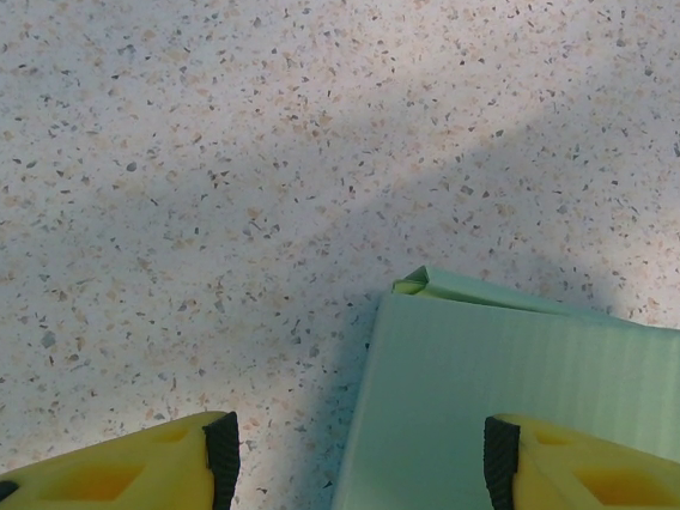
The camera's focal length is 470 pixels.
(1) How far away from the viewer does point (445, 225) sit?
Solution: Estimated at 17.5 cm.
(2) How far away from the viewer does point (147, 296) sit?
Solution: Estimated at 15.7 cm.
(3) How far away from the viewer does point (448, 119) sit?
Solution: Estimated at 18.2 cm.
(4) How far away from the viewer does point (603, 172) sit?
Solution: Estimated at 18.7 cm.
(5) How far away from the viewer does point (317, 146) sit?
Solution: Estimated at 17.3 cm.
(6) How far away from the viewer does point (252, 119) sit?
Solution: Estimated at 17.2 cm.
